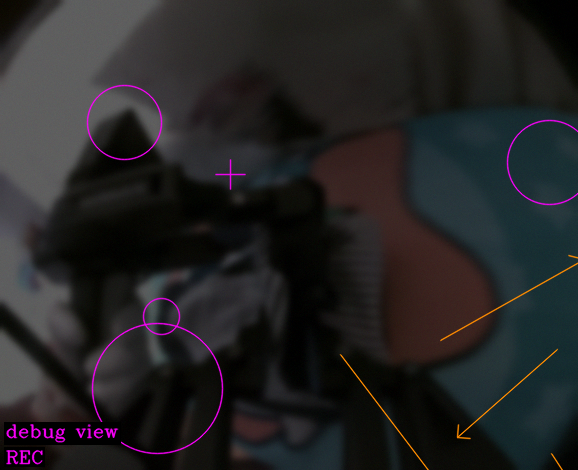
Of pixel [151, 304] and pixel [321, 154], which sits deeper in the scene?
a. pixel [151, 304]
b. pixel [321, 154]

a

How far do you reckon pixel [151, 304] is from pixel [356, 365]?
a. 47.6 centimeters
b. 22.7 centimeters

a

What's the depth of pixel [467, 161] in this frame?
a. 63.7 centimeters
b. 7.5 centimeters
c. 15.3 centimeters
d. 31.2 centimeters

c

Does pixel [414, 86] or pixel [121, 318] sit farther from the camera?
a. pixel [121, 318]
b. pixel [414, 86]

b

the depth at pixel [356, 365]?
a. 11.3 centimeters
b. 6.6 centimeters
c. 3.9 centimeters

b

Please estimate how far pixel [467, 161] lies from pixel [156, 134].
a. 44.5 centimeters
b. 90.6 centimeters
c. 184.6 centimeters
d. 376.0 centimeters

a

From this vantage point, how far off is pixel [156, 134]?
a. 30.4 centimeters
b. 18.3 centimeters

a

